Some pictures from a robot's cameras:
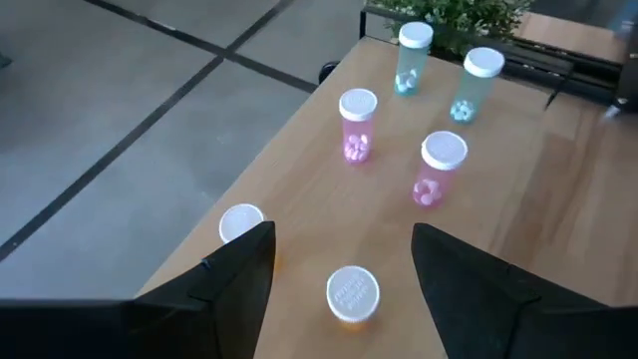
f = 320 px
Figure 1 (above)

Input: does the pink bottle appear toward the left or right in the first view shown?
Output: Right
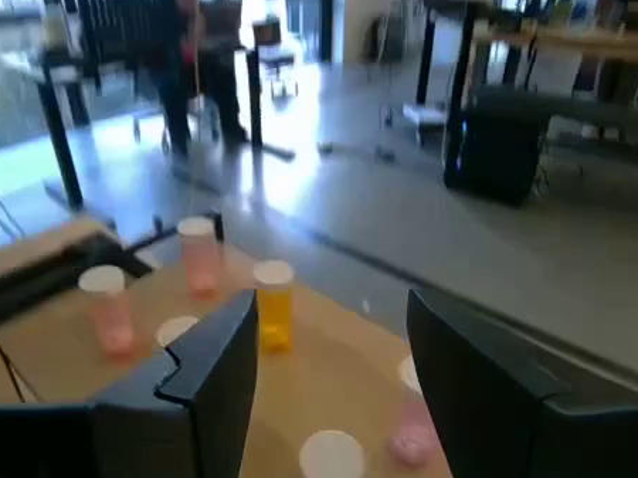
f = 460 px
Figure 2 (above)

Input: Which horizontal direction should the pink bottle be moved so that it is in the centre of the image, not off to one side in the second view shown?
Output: Right
